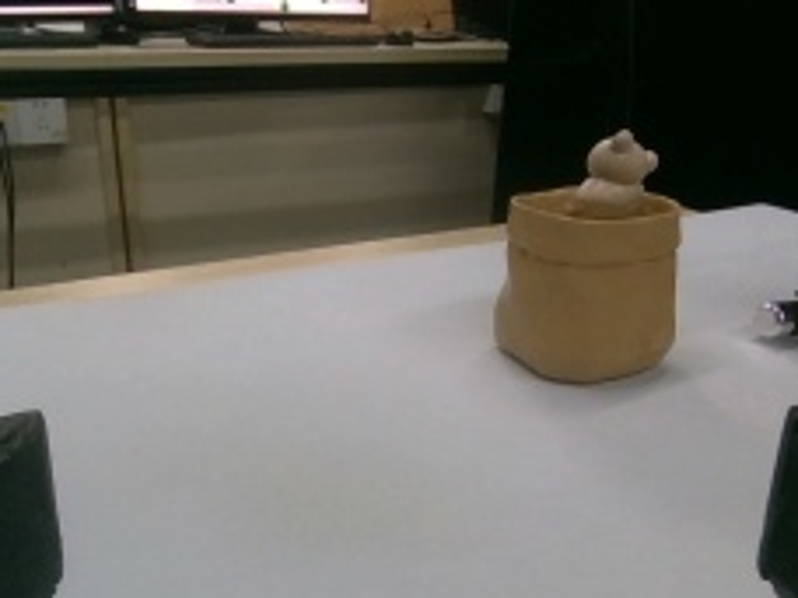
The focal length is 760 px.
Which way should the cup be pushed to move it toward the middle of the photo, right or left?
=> left
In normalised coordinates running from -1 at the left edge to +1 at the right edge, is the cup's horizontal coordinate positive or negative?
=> positive
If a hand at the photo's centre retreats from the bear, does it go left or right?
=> left
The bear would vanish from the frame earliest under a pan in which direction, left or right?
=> left
